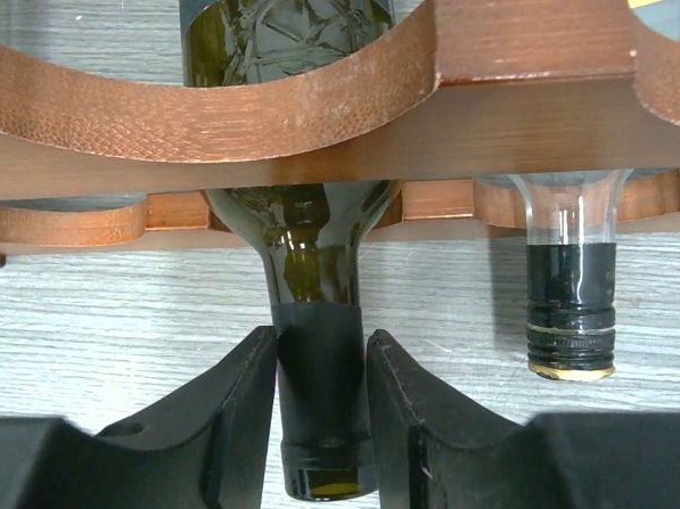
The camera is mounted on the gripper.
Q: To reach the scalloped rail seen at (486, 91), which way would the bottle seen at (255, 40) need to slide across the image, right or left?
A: right
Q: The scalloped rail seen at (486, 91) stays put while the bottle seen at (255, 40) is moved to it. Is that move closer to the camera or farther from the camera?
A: closer
